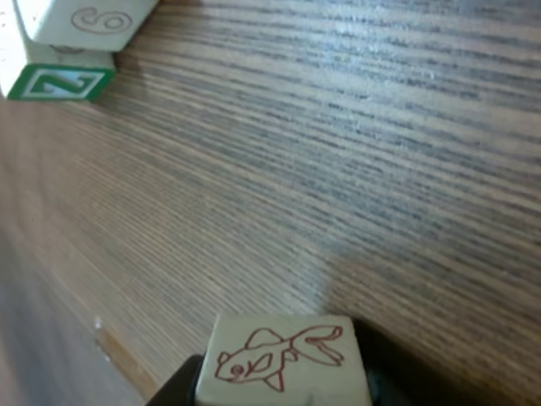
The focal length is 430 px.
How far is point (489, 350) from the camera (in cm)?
7.9
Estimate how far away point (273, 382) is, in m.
0.075
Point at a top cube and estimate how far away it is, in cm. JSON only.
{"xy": [83, 13], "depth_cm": 12.0}
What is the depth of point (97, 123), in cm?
16.8
